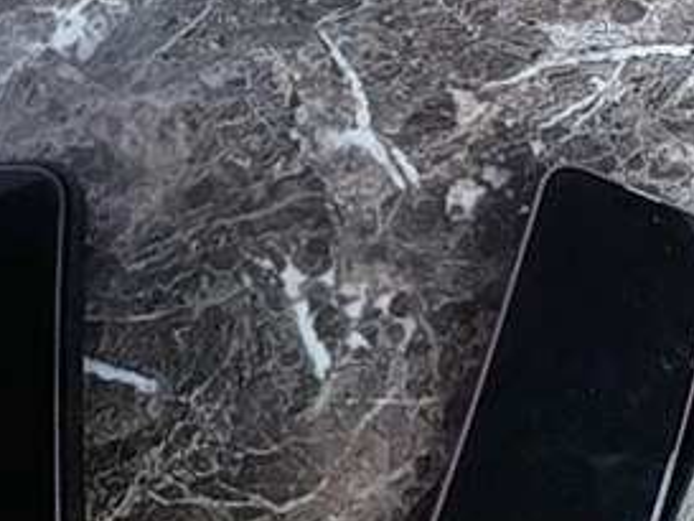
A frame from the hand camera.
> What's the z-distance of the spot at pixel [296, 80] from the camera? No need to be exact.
Roughly 314 mm
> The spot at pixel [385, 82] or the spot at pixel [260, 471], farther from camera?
The spot at pixel [385, 82]
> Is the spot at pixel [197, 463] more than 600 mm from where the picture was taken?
No
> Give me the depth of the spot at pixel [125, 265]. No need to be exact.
Roughly 288 mm
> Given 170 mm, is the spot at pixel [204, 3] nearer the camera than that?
No
